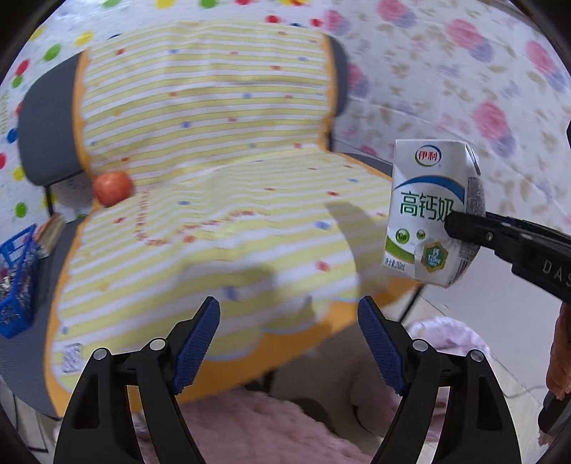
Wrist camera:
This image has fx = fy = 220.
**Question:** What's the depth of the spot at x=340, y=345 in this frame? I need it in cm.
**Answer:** 60.1 centimeters

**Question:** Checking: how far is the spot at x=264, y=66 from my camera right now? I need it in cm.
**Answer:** 35.0 centimeters

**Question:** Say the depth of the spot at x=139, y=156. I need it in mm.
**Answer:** 324 millimeters

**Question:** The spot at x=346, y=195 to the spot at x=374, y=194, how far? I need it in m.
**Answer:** 0.053 meters

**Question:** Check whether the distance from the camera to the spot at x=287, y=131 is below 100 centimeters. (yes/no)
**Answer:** yes

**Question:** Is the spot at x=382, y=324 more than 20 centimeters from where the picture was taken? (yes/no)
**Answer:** no

